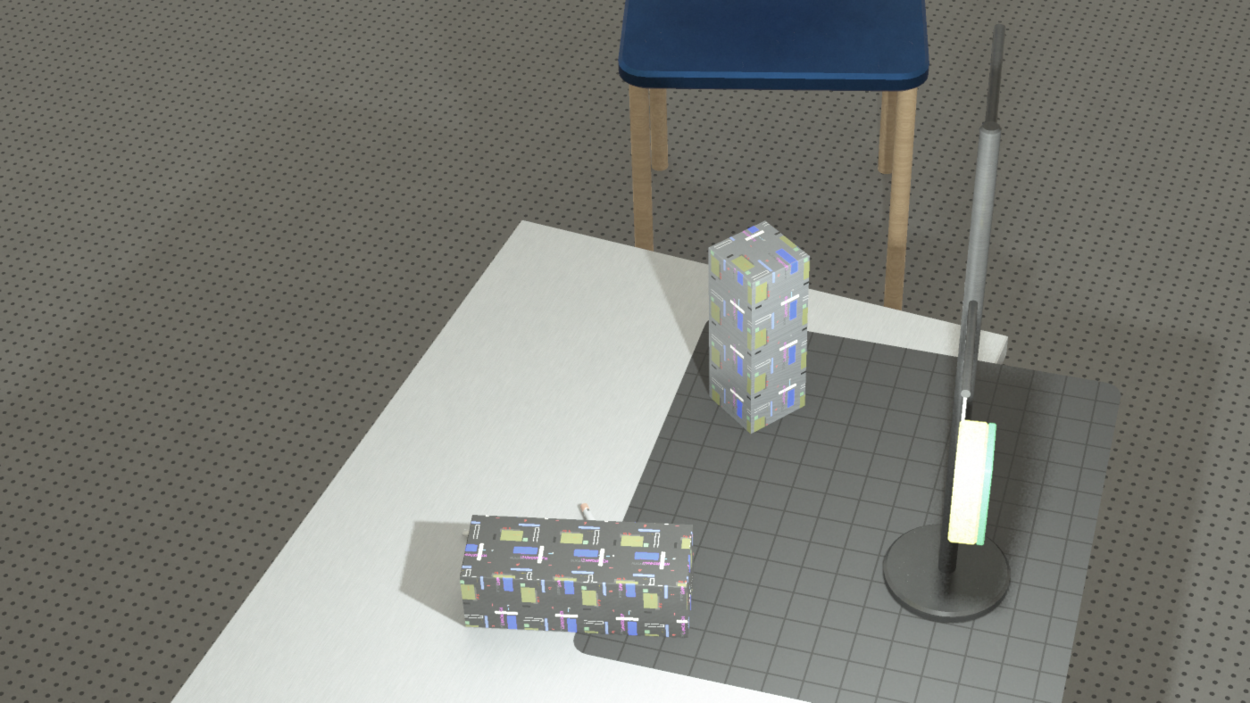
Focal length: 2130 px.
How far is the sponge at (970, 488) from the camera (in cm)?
170.8
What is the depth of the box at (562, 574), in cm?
192.7
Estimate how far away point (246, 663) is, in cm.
194.6
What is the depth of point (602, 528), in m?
1.962
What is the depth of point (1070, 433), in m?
2.135
